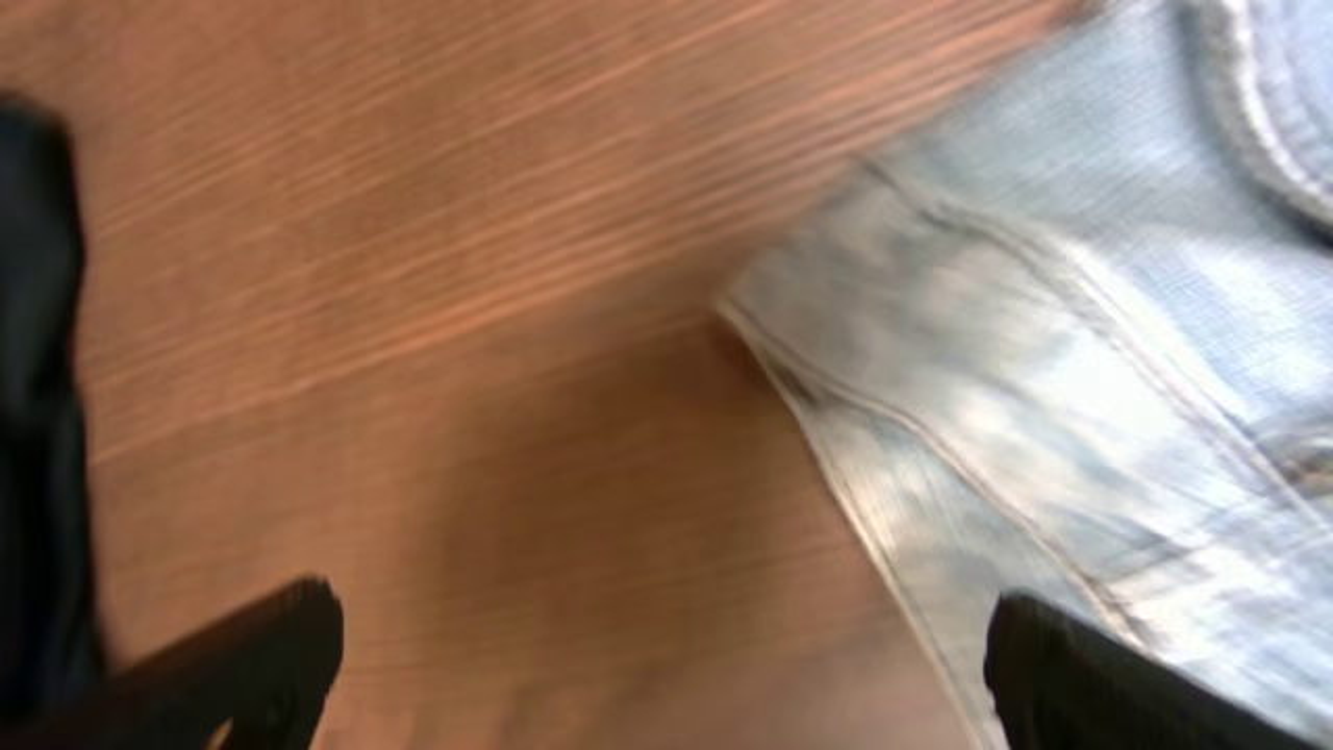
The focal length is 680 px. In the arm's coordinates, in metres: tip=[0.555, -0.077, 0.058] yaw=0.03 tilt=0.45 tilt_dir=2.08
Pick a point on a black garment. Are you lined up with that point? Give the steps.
Black garment: pixel (48, 632)
Where the gripper would land: (724, 509)
Offset right in the image ≈ -0.187 m
Offset up in the image ≈ -0.045 m
Image right, in the arm's axes = (cos(yaw), sin(yaw)) = (cos(0.03), sin(0.03)) = (1.000, 0.030)
Image up, in the arm's axes = (-sin(yaw), cos(yaw)) = (-0.030, 1.000)
Move = offset right × image right + offset up × image up = -0.187 × (1.000, 0.030) + (-0.045) × (-0.030, 1.000) = (-0.186, -0.051) m
Goal = tip + move = (0.555, -0.077) + (-0.186, -0.051) = (0.369, -0.128) m
Distance to move = √((-0.186)² + (-0.051)²) = 0.193 m
Lined up (within 0.02 m)? 0.193 ≥ 0.02, so no
